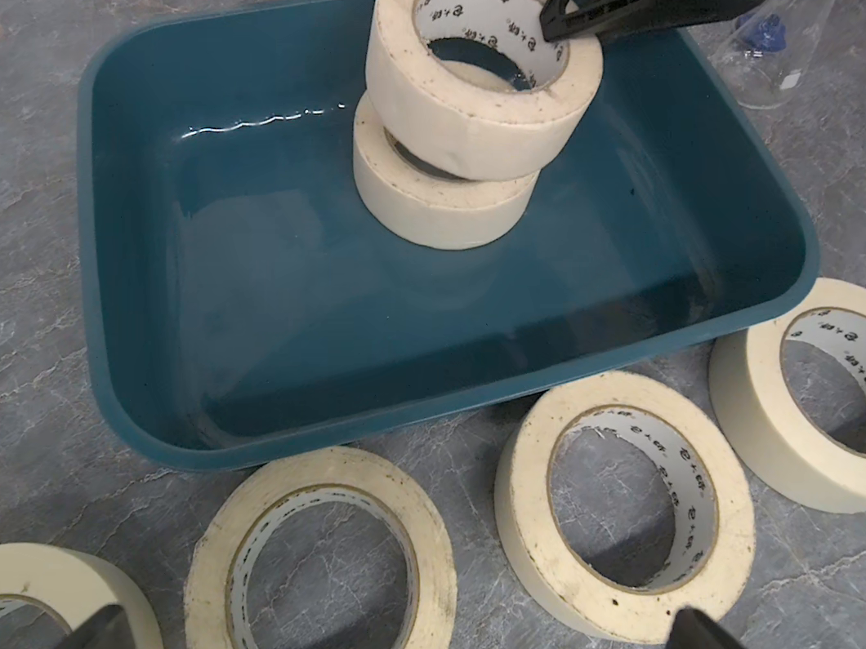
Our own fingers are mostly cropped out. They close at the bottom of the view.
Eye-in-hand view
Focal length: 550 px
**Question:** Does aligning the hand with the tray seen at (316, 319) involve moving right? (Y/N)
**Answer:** N

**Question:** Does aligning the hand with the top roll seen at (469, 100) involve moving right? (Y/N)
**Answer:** Y

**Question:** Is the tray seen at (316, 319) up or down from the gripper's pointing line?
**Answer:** down

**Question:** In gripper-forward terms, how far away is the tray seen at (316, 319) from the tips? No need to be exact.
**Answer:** 22 cm

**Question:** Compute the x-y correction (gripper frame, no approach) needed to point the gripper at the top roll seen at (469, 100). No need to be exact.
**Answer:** right: 4 cm; up: 6 cm

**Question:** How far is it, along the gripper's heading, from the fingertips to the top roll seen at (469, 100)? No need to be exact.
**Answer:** 22 cm

